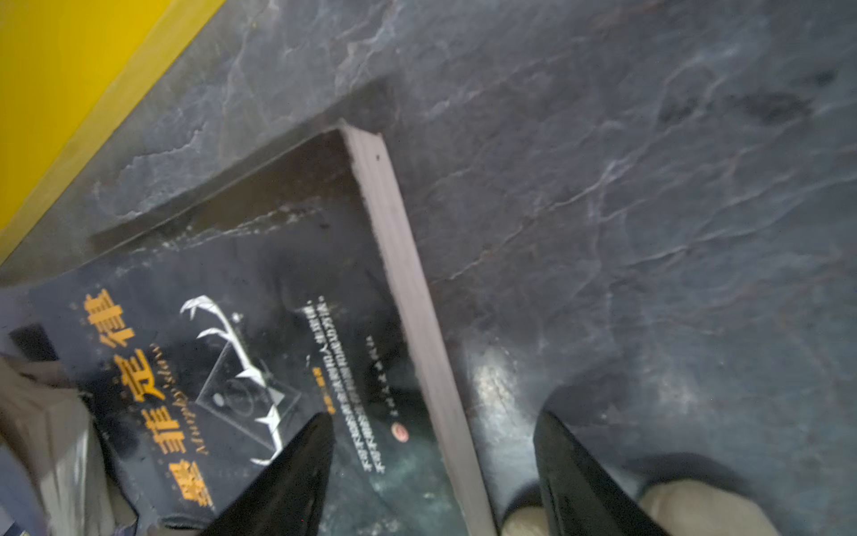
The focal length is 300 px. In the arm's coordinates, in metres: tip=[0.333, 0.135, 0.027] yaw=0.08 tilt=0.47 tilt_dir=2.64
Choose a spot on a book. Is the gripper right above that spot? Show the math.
Book: pixel (254, 317)
Where the gripper would land: (428, 431)
Offset right in the picture ≈ -0.066 m
Offset up in the picture ≈ 0.027 m
Picture right, in the arm's axes = (cos(yaw), sin(yaw)) = (cos(0.08), sin(0.08)) = (0.997, 0.080)
Picture up, in the arm's axes = (-sin(yaw), cos(yaw)) = (-0.080, 0.997)
Move = offset right · picture right + offset up · picture up = -0.066 · (0.997, 0.080) + 0.027 · (-0.080, 0.997) = (-0.068, 0.022) m
Target = tip + move = (0.333, 0.135) + (-0.068, 0.022) = (0.265, 0.157) m
Length of the move = √((-0.068)² + 0.022²) = 0.071 m
Lined up (within 0.02 m)? 0.071 ≥ 0.02, so no
